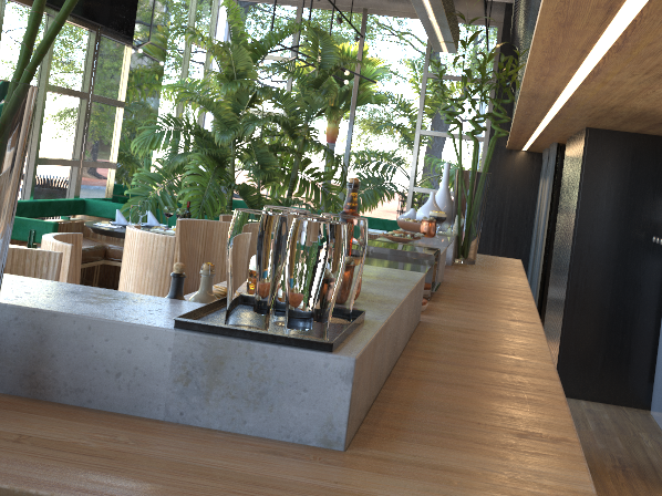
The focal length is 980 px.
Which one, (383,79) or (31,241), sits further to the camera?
(383,79)

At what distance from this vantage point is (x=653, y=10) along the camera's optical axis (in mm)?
2579

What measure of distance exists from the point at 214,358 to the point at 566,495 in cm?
60

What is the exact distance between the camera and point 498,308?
371 cm

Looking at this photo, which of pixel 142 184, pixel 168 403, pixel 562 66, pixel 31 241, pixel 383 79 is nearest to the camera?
pixel 168 403

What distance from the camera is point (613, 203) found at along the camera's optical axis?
730 cm

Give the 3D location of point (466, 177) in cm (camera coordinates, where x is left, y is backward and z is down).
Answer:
(-75, -540, -39)

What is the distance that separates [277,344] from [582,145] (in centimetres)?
616

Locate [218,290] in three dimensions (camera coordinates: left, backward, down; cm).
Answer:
(34, -306, 13)

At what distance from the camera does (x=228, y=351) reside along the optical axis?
65.0 inches

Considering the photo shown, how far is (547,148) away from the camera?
1166 cm

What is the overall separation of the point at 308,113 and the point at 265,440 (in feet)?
29.3

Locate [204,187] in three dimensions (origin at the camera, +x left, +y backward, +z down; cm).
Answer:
(126, -977, -60)

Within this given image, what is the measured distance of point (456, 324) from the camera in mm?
3157

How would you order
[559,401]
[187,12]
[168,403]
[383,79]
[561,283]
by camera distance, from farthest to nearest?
[383,79] > [187,12] > [561,283] > [559,401] > [168,403]

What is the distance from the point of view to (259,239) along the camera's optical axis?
1.68 metres

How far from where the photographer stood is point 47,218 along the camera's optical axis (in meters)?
9.76

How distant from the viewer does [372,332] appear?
1882 mm

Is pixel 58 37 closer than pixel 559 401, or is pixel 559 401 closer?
pixel 559 401

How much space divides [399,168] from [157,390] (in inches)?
487

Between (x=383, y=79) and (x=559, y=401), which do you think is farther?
(x=383, y=79)

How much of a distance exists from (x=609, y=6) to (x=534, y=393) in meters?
1.08

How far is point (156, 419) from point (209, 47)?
8928mm
